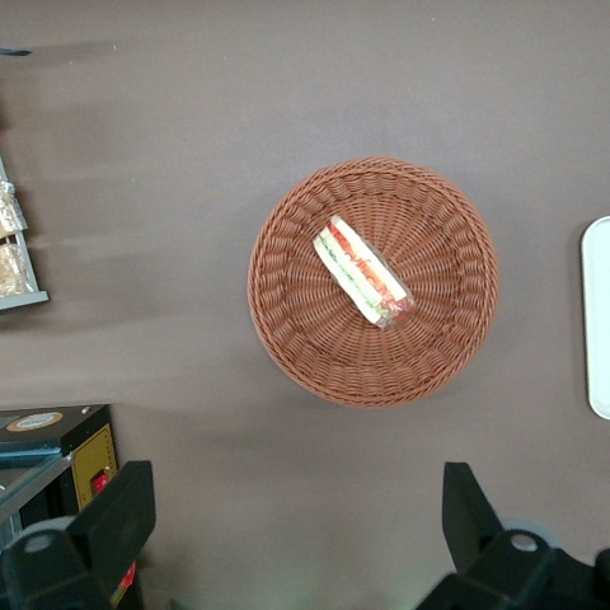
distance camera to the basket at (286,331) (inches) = 24.3
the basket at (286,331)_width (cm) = 29.0
